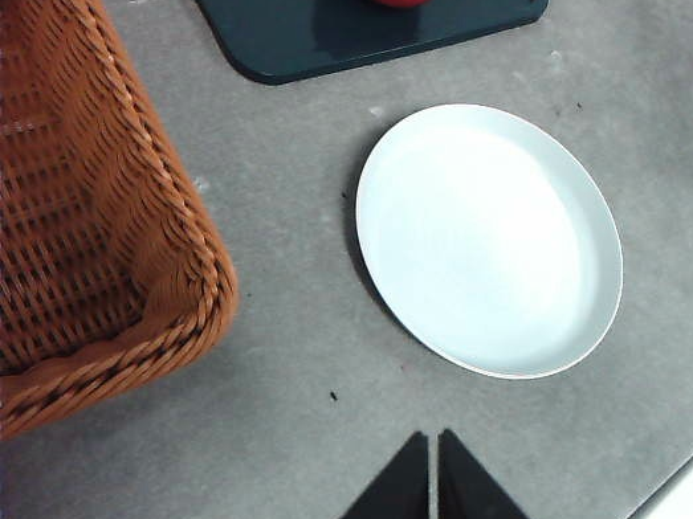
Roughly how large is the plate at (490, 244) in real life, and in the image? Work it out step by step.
Real size ≈ 18.7 cm
Edge pixels: (383, 136), (594, 347)
Apparent size = √((594 - 383)² + (347 - 136)²) = 298 px
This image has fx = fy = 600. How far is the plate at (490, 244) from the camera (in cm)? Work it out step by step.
Distance from the camera = focal length · real size / apparent size = 600 · 18.7 / 298 = 37.7 cm
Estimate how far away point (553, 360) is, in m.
0.373
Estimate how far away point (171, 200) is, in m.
0.261
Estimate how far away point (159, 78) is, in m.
0.347
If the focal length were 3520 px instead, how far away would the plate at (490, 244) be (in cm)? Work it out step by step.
Distance from the camera = focal length · real size / apparent size = 3520 · 18.7 / 298 = 220.9 cm
